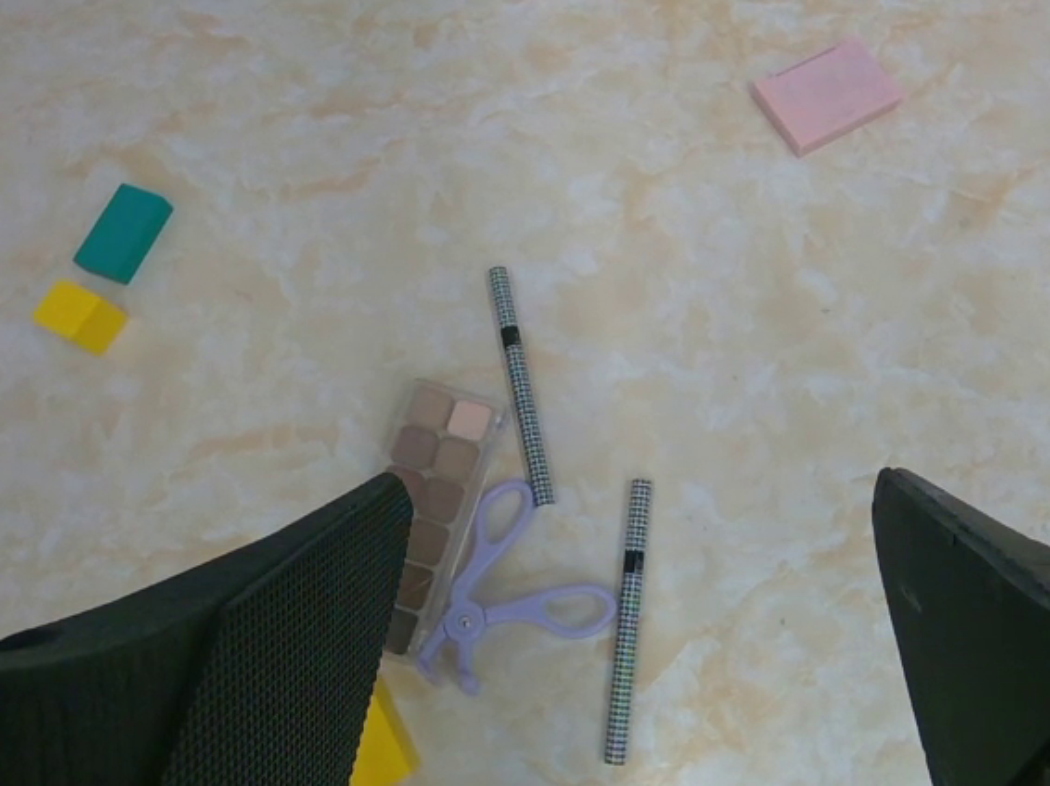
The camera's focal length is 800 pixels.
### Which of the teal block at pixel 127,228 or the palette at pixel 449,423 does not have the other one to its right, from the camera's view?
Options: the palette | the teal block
the palette

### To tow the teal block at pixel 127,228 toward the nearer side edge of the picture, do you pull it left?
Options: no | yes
yes

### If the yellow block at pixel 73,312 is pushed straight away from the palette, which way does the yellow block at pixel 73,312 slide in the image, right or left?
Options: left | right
left

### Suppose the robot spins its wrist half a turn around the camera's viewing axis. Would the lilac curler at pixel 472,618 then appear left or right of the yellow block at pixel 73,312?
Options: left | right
left

